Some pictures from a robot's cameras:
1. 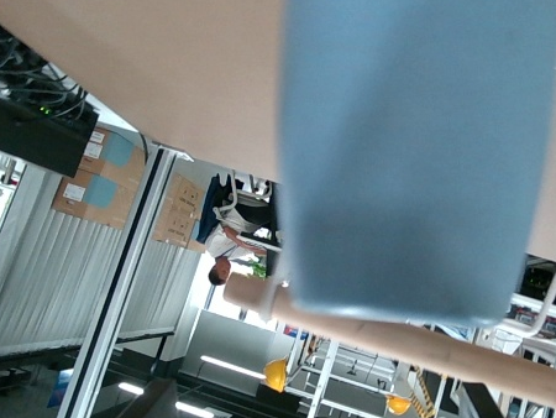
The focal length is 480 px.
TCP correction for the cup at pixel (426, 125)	Right by 3.0 centimeters / up by 9.2 centimeters
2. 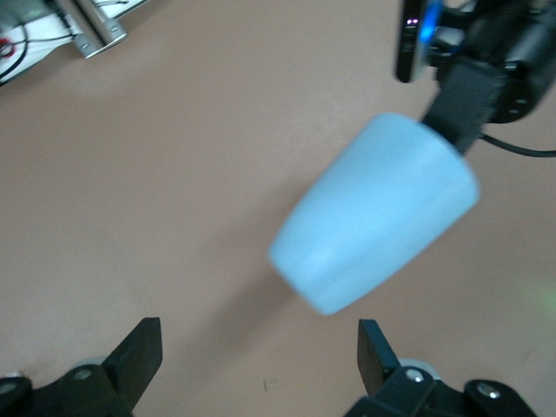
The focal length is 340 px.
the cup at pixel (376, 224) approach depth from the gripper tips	7.3 centimeters
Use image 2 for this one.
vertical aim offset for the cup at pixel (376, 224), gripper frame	Up by 4.7 centimeters
